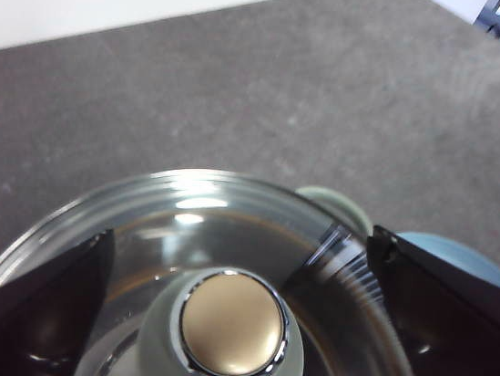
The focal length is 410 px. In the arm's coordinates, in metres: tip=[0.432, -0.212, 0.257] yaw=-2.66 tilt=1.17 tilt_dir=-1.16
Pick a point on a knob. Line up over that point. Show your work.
Knob: at (234, 322)
Spot straight below the gripper: (226, 305)
Offset right in the picture ≈ 0.002 m
Offset up in the picture ≈ -0.007 m
Picture right, in the arm's axes = (cos(yaw), sin(yaw)) = (cos(-2.66), sin(-2.66)) = (-0.886, -0.463)
Picture up, in the arm's axes = (-sin(yaw), cos(yaw)) = (0.463, -0.886)
Move = offset right × picture right + offset up × picture up = 0.002 × (-0.886, -0.463) + (-0.007) × (0.463, -0.886) = (-0.005, 0.005) m
New position = tip + move = (0.432, -0.212) + (-0.005, 0.005) = (0.427, -0.207) m
Distance to move = √((-0.005)² + 0.005²) = 0.007 m
Already lined up (within 0.02 m)? 0.007 < 0.02, so yes
